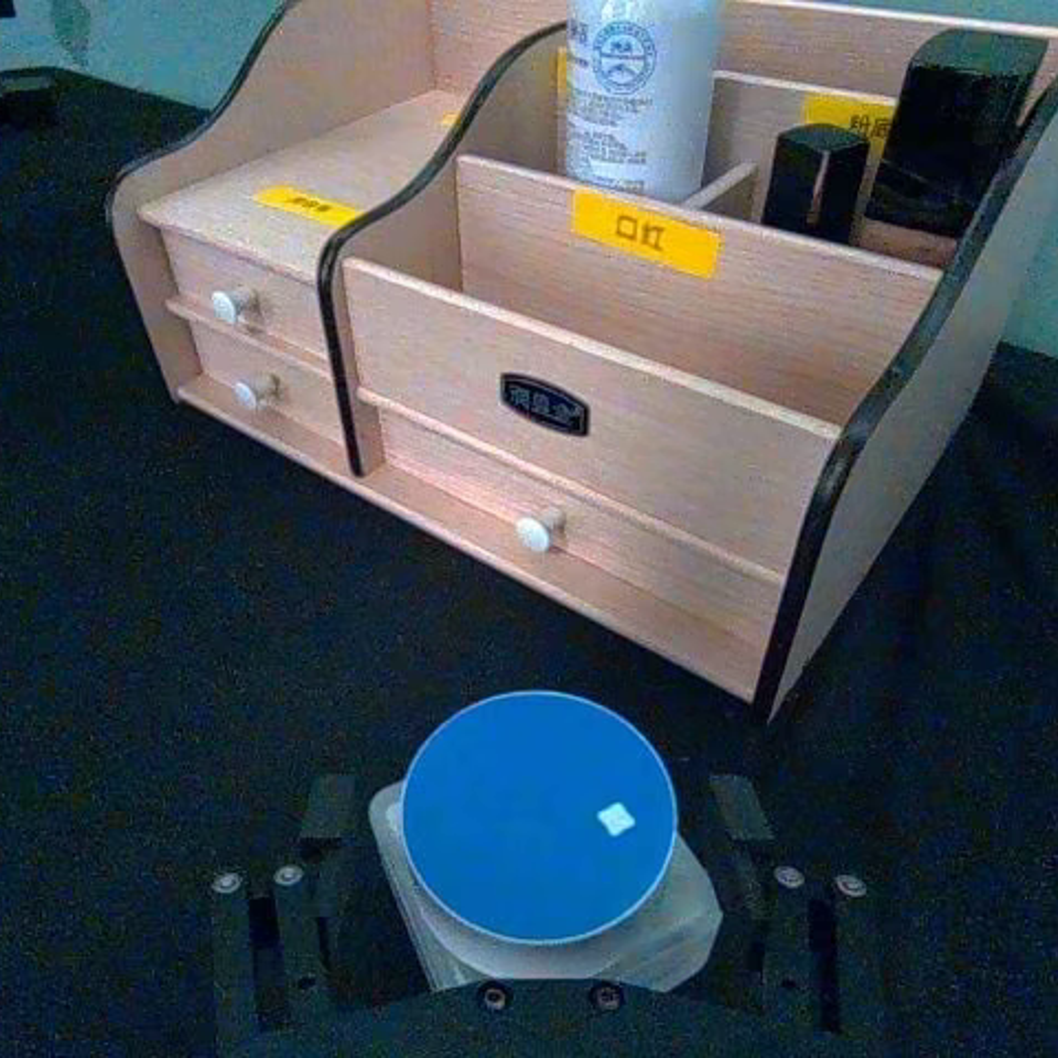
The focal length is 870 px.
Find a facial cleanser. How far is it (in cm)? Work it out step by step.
Pixel: (638, 89)
Endpoints: (568, 98), (711, 100)
Apparent size = √((711 - 568)² + (100 - 98)²) = 143 px
True size ≈ 4.2 cm
Distance from the camera = focal length × true size / apparent size = 870 × 4.2 / 143 = 25.6 cm
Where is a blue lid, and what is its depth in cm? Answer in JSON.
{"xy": [541, 821], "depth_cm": 16.5}
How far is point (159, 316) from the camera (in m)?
0.35
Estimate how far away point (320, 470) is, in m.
0.33
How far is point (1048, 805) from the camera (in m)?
0.22
